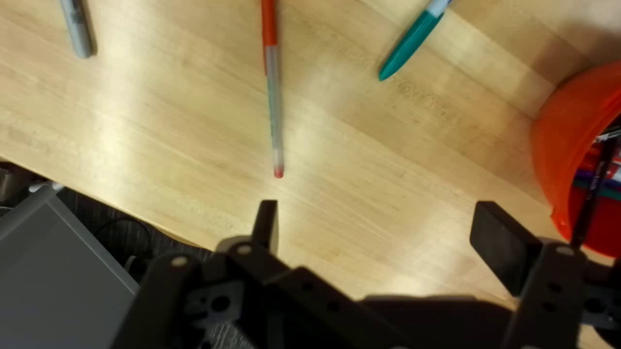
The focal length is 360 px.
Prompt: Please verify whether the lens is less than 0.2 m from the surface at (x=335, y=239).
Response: No.

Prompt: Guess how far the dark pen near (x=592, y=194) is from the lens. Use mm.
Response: The depth is 239 mm.

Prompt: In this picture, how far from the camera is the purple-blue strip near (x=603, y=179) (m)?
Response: 0.241 m from the camera.

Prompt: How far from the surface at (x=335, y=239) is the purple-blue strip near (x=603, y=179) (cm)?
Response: ~21.4 cm

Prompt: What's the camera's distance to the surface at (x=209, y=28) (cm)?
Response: Its depth is about 25.8 cm.

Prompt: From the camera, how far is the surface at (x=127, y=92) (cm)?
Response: 28.5 cm from the camera.

